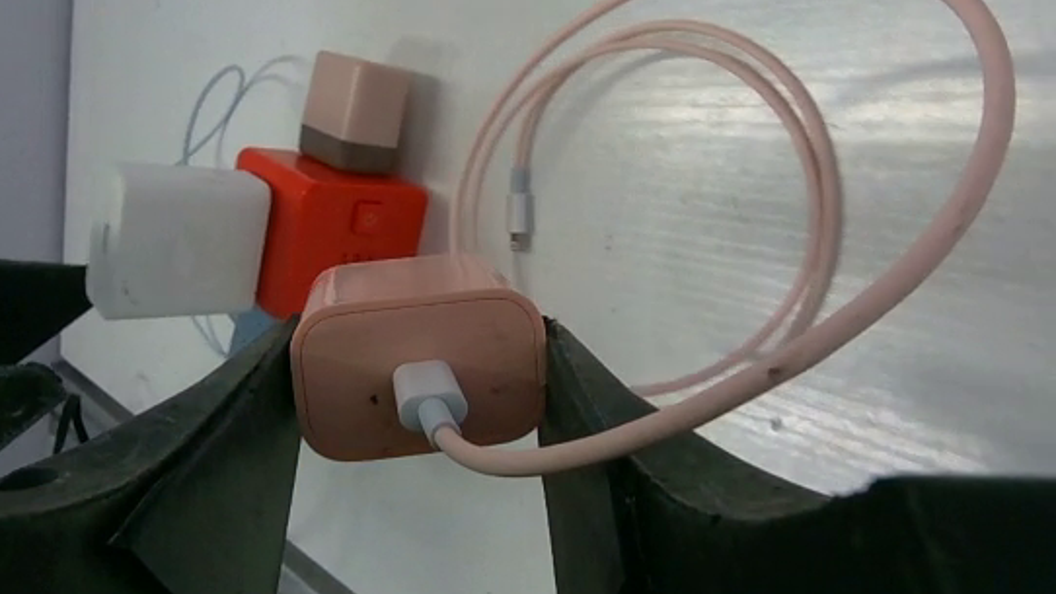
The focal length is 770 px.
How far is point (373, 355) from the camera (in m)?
0.125
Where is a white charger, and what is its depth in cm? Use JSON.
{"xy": [180, 230], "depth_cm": 26.4}
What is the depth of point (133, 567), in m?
0.069
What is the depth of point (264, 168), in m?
0.306
